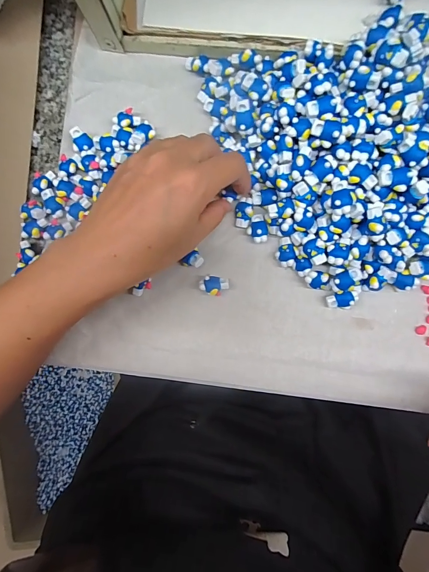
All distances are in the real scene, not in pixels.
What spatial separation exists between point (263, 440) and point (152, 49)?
14.01 inches

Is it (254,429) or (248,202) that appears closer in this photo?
(248,202)

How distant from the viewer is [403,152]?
0.216 metres

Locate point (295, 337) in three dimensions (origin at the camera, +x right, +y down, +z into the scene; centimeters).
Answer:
(6.1, 3.9, 24.6)

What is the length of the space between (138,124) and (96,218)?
4.27 inches

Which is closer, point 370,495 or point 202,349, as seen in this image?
point 202,349

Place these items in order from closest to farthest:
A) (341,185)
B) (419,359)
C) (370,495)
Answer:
(341,185) < (419,359) < (370,495)

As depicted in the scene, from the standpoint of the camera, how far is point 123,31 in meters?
0.244

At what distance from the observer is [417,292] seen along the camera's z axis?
241 mm

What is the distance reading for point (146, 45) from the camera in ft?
0.832

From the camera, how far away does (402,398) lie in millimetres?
240

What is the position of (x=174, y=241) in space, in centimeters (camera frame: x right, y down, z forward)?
(-2.4, -2.6, 19.0)

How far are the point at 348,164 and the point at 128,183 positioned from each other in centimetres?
14.5

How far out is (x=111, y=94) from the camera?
0.856 ft

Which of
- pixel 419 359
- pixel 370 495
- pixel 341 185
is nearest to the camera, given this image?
pixel 341 185

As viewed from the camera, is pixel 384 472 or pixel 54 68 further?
pixel 384 472

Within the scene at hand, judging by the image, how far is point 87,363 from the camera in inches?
10.06

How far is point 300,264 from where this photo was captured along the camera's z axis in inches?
9.41

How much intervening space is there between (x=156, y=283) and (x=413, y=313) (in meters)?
0.195

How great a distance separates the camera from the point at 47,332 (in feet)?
0.621

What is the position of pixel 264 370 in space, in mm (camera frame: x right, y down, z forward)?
(38, 65, 247)

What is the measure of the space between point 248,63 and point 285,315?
190mm

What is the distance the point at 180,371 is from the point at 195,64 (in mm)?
235
